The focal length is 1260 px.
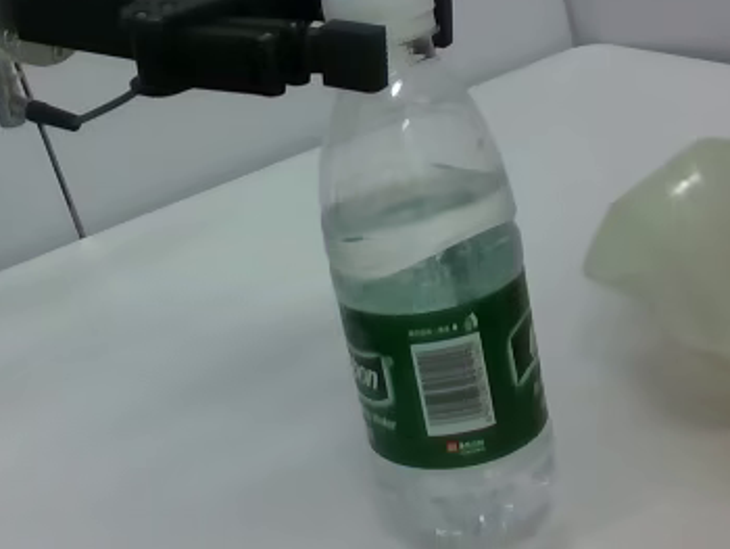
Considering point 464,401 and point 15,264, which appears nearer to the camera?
point 464,401

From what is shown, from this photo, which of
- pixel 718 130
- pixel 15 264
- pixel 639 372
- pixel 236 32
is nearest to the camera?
pixel 236 32

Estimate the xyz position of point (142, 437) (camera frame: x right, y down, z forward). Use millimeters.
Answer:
(-100, 73, 566)

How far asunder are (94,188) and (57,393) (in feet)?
0.86

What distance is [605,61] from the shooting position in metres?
0.92

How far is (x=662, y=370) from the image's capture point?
1.668 feet

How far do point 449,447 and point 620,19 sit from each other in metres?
0.61

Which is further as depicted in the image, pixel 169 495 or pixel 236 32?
pixel 169 495

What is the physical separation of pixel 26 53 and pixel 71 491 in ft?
0.66

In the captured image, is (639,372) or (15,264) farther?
(15,264)

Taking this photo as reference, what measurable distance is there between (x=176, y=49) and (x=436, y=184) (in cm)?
8.8

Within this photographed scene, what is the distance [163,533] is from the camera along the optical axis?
1.600ft

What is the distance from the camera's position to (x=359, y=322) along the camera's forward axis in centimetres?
37.6

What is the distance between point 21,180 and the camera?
2.732 ft

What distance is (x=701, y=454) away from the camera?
451 mm

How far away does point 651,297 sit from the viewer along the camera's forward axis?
48.0 centimetres

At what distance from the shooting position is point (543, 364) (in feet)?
1.76

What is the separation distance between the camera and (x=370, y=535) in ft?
1.48

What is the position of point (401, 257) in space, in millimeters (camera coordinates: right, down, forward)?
(11, -5, 369)

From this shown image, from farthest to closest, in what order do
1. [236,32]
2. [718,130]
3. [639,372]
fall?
[718,130]
[639,372]
[236,32]

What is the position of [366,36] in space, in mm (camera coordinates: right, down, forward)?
(0, -67, 355)

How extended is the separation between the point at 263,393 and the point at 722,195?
21.7 cm

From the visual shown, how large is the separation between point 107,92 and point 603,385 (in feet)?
1.52
